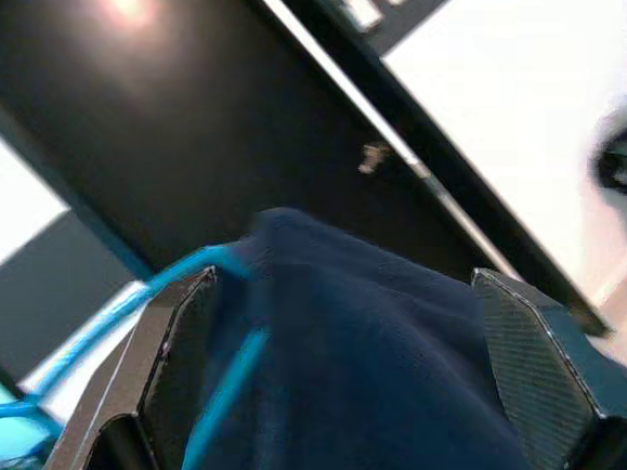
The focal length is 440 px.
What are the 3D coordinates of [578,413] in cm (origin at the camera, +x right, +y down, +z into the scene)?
(4.3, 2.9, 7.2)

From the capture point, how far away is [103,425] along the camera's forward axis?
66mm

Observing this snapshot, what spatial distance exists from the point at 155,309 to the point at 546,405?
7.5 cm

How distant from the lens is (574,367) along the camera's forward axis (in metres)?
0.07

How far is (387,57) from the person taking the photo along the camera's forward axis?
3.558 feet

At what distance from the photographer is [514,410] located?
0.09 meters

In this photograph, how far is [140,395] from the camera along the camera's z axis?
69mm

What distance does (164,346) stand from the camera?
0.257 ft

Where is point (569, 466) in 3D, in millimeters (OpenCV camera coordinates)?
(44, 40, 77)

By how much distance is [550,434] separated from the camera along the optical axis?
0.263ft

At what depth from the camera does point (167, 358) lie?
77mm

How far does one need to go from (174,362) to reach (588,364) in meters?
0.07

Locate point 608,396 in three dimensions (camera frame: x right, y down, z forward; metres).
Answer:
(0.047, 0.026, 0.070)

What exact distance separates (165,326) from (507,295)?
72mm

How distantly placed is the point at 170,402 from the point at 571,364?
0.07 m

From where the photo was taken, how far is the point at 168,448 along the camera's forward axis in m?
0.08
